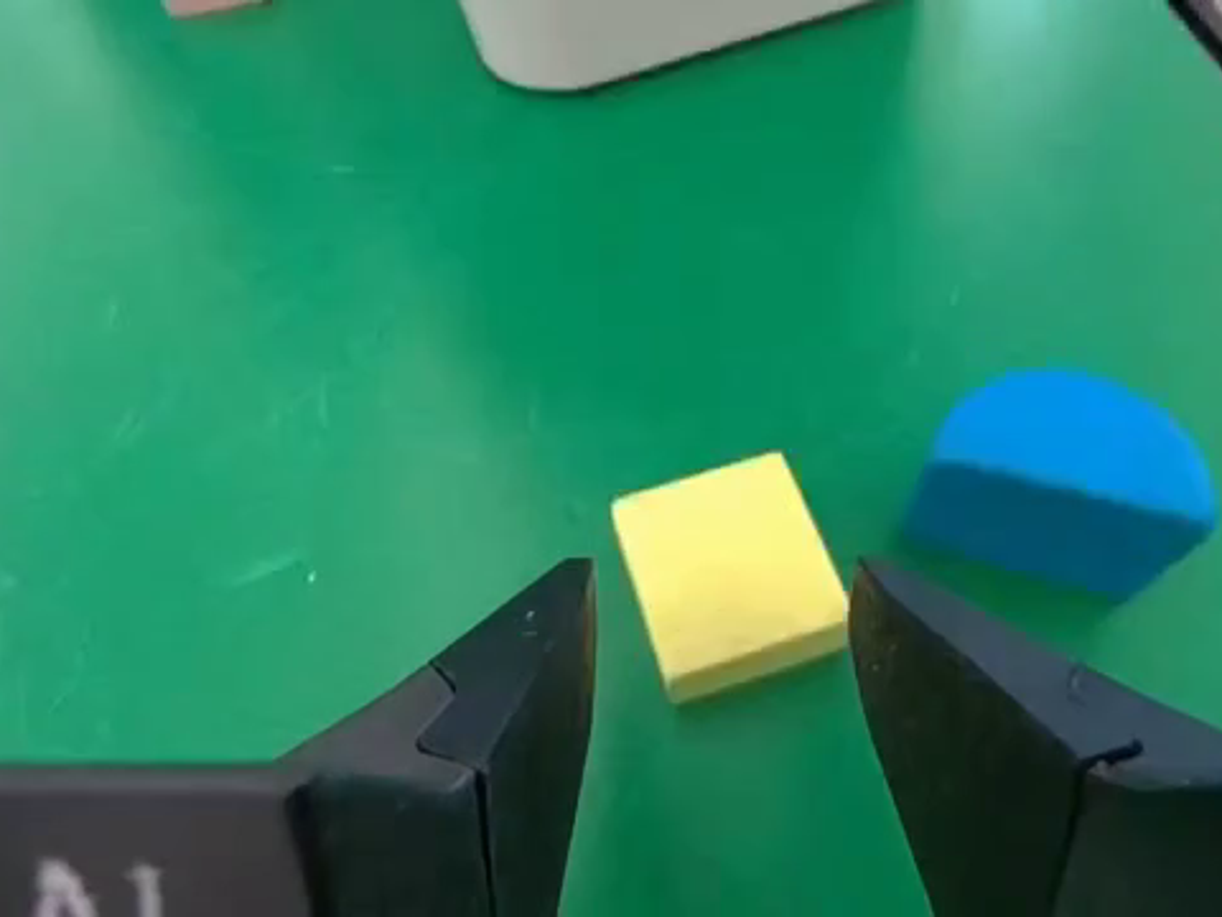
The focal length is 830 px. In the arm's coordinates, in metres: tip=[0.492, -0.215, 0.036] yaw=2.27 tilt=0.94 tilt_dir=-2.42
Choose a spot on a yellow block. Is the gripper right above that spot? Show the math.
Yellow block: pixel (744, 599)
Going straight down, the gripper lands at: (717, 653)
Gap right in the picture: about 0.004 m
Gap up in the picture: about 0.008 m
Picture right, in the arm's axes = (cos(yaw), sin(yaw)) = (cos(2.27), sin(2.27)) = (-0.644, 0.765)
Picture up, in the arm's axes = (-sin(yaw), cos(yaw)) = (-0.765, -0.644)
Move = gap right * picture right + gap up * picture up = 0.004 * (-0.644, 0.765) + 0.008 * (-0.765, -0.644) = (-0.009, -0.002) m
Target = tip + move = (0.492, -0.215) + (-0.009, -0.002) = (0.483, -0.217) m
Length of the move = sqrt((-0.009)^2 + (-0.002)^2) = 0.009 m
Lined up (within 0.02 m)? 0.009 < 0.02, so yes
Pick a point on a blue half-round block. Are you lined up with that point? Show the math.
Blue half-round block: pixel (1065, 492)
Going straight down, the gripper lands at: (717, 653)
Gap right in the picture: about 0.050 m
Gap up in the picture: about 0.017 m
Picture right, in the arm's axes = (cos(yaw), sin(yaw)) = (cos(2.27), sin(2.27)) = (-0.644, 0.765)
Picture up, in the arm's axes = (-sin(yaw), cos(yaw)) = (-0.765, -0.644)
Move = gap right * picture right + gap up * picture up = 0.050 * (-0.644, 0.765) + 0.017 * (-0.765, -0.644) = (-0.045, 0.027) m
Target = tip + move = (0.492, -0.215) + (-0.045, 0.027) = (0.447, -0.188) m
Length of the move = sqrt((-0.045)^2 + 0.027^2) = 0.052 m
Lined up (within 0.02 m)? 0.052 >= 0.02, so no
